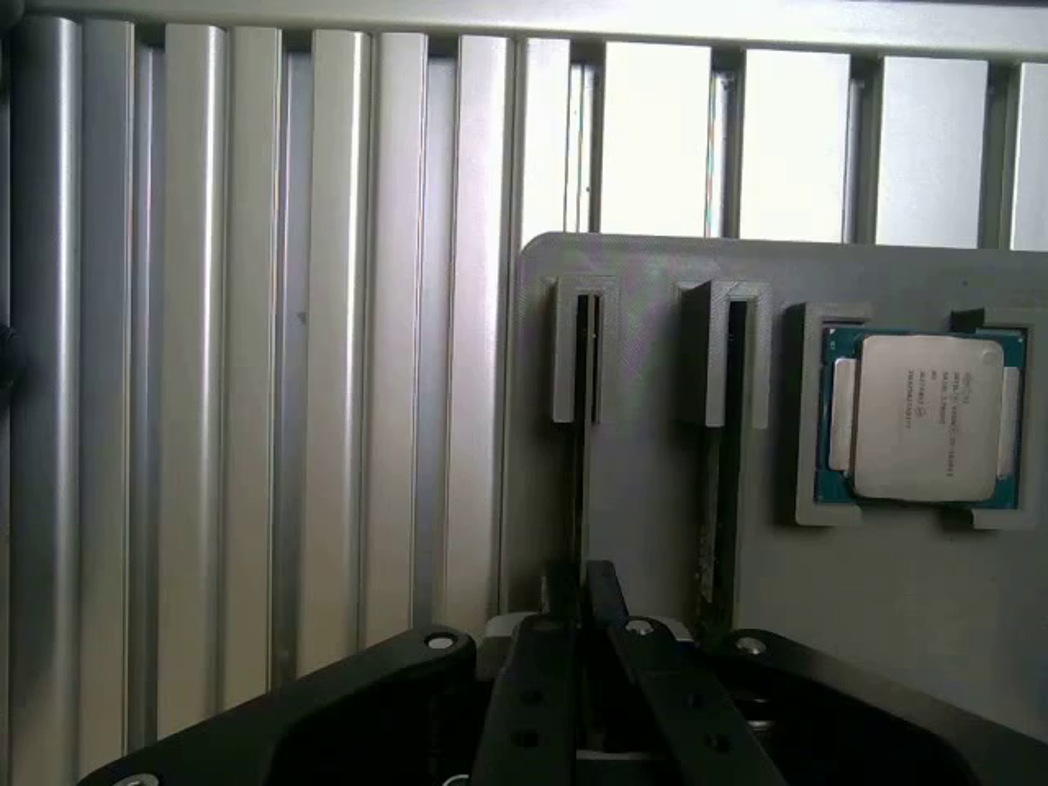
Query: Does the silver processor @ 929,415 measure wider than 0.069 meters across?
Result: Nope.
Query: Tell me the distance between the silver processor @ 929,415 and the grey holder @ 917,623. A rough figure will do.
Result: 0.06 meters.
Query: How far into the scene is the silver processor @ 929,415, counting from the camera? A rough figure will do.
Result: 0.16 meters.
